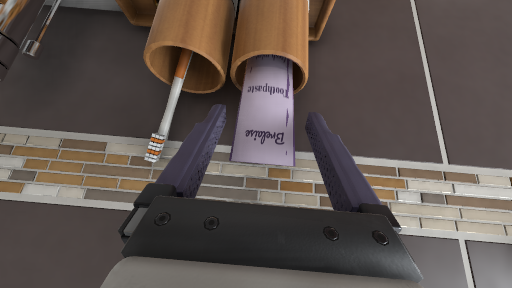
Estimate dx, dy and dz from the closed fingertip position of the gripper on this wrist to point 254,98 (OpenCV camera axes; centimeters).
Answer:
(-1.1, -1.2, -1.8)

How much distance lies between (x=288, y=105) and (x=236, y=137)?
1.97 inches

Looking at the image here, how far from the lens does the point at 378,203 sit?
0.263ft

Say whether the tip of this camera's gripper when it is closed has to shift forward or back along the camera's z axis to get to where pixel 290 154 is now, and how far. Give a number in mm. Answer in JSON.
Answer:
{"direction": "back", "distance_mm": 23}

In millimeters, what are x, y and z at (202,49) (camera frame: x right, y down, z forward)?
(-40, -71, 138)

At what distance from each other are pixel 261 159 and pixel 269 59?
84mm

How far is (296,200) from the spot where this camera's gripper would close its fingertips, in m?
0.088

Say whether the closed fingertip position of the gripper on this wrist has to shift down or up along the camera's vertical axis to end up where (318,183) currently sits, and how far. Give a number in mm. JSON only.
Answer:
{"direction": "down", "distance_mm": 65}

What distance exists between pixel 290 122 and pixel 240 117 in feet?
0.134

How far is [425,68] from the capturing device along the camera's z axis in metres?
0.229

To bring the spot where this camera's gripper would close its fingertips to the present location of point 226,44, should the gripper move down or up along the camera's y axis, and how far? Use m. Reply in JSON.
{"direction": "up", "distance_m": 0.064}

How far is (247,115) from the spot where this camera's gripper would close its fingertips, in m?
0.025

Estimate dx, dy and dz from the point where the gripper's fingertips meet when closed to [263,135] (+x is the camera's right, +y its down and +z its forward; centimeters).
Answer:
(-0.3, 1.8, -2.3)

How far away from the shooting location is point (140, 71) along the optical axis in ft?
0.714

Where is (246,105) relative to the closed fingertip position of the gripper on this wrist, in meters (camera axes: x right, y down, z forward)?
(-0.017, -0.007, -0.017)

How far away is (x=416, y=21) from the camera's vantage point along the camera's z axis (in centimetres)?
25.0

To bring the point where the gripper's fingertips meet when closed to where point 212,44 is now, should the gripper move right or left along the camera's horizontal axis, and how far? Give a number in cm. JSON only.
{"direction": "left", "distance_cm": 4.4}

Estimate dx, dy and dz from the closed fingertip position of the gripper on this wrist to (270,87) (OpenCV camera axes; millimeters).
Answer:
(2, -21, -17)

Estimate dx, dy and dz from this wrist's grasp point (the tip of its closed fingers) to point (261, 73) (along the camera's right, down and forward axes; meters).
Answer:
(-0.005, -0.034, -0.015)

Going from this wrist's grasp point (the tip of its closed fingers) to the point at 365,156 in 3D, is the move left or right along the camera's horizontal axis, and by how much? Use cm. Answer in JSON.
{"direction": "right", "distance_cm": 10.7}
